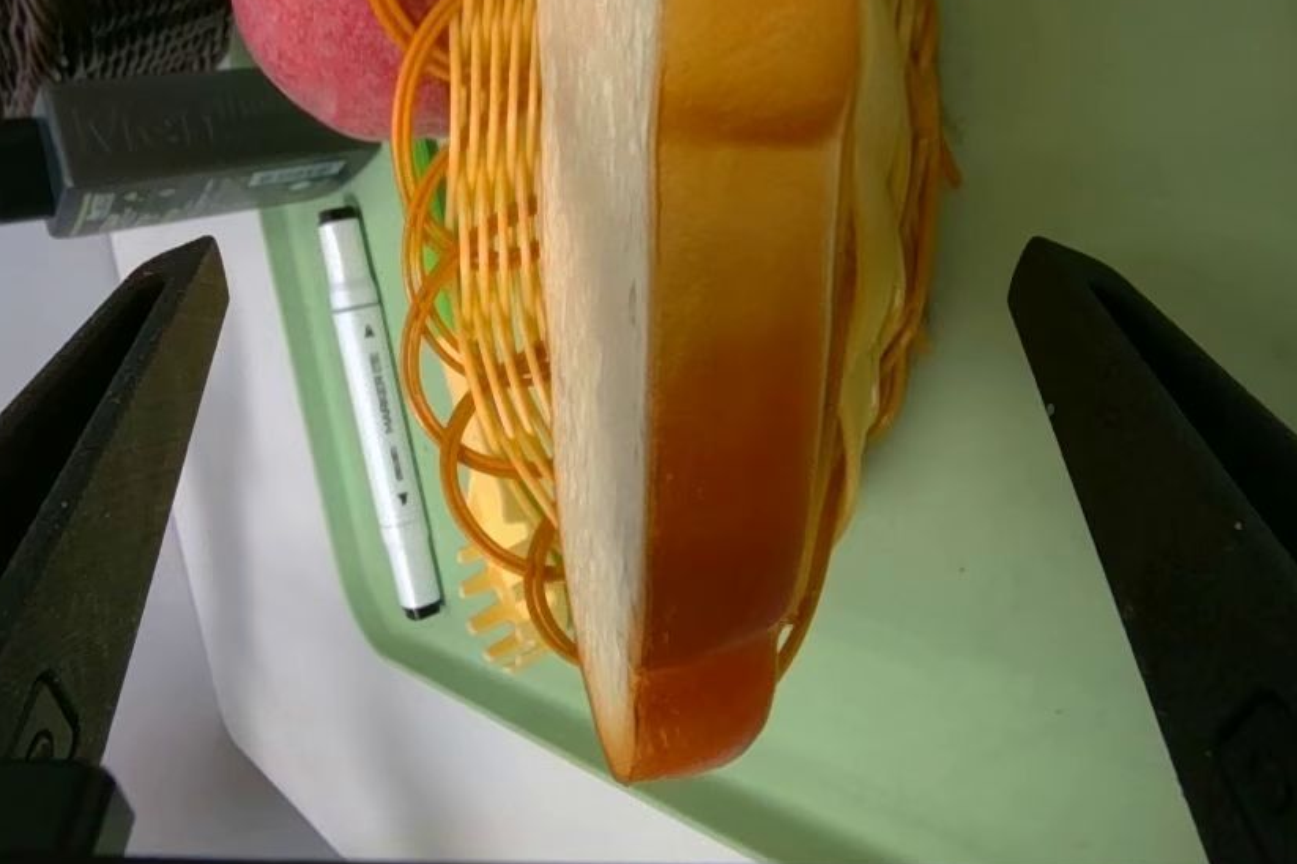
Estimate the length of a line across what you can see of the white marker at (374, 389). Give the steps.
Physical size ≈ 15.0 cm
Endpoints: (335, 209), (424, 617)
Size in pixels = sqrt((424 - 335)^2 + (617 - 209)^2) = 418 px
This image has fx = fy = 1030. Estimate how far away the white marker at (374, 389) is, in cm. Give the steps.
Distance from the camera = focal length * physical size / size in pixels = 1030 * 15.0 / 418 = 37.0 cm
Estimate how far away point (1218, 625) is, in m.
0.079
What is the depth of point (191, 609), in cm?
82.1
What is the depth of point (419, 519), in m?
0.371
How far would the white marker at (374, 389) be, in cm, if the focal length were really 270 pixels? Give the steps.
Distance from the camera = focal length * physical size / size in pixels = 270 * 15.0 / 418 = 9.7 cm
